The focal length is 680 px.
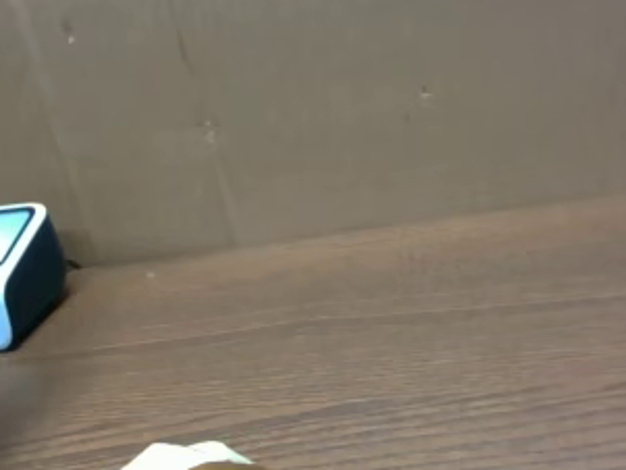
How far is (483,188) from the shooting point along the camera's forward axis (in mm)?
608

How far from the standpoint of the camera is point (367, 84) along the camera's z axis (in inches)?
22.84

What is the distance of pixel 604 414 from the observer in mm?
359

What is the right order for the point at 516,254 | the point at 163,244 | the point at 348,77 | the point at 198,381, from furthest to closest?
the point at 163,244 → the point at 348,77 → the point at 516,254 → the point at 198,381

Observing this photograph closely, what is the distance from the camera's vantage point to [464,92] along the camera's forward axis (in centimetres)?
57.6

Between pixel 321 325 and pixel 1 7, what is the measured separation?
0.399 metres

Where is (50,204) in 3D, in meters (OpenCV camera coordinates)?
(-0.263, -0.030, 0.658)

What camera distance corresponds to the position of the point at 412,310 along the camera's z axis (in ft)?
1.604

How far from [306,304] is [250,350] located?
6.7cm

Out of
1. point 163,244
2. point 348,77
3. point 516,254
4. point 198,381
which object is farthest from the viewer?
point 163,244

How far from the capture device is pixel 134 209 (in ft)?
2.135

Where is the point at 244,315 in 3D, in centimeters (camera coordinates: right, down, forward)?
(-5.5, 6.3, 52.7)

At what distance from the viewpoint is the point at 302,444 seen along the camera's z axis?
379 millimetres

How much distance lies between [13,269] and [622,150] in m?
0.514

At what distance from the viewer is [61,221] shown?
2.181 ft

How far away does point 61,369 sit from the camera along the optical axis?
1.650 ft

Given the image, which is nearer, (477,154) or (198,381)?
(198,381)

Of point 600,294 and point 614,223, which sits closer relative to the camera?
point 600,294

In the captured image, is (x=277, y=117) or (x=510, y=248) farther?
(x=277, y=117)

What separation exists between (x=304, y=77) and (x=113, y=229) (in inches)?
9.62

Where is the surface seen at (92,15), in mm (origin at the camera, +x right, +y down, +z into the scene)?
(-192, -190, 578)

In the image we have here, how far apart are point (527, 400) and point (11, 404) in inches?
13.78

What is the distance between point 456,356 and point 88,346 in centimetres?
28.7
